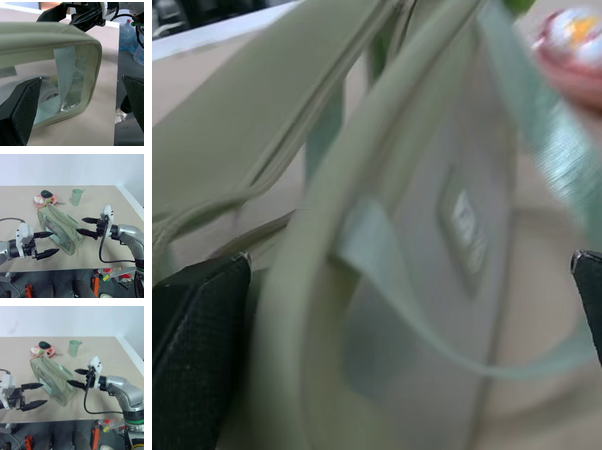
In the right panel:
Prompt: Say the depth of pixel <328, 176>.
[a] 0.102 m
[b] 0.066 m
[c] 0.028 m
[d] 0.043 m
Response: [a]

Prompt: depth from camera for pixel <439, 51>
[a] 0.286 m
[b] 0.136 m
[c] 0.599 m
Response: [b]

Prompt: For this image, determine the depth of pixel <163, 221>.
[a] 0.102 m
[b] 0.072 m
Response: [a]

Prompt: How far from the camera would you say pixel <234, 300> is?
[a] 0.010 m
[b] 0.041 m
[c] 0.020 m
[d] 0.084 m
Response: [d]

Prompt: If I'm looking through this camera, how far away is pixel <337, 248>?
[a] 0.023 m
[b] 0.095 m
[c] 0.037 m
[d] 0.059 m
Response: [b]

Prompt: Is pixel <361, 166> in excess of 0.08 m from the lens?
[a] Yes
[b] No
Response: [a]

Prompt: Length of the straight line joining pixel <337, 248> and pixel <361, 166>? Measure in m.
Response: 0.021 m.

Prompt: What's the range from the camera to pixel <284, 442>?
[a] 0.633 m
[b] 0.313 m
[c] 0.076 m
[d] 0.155 m
Response: [c]

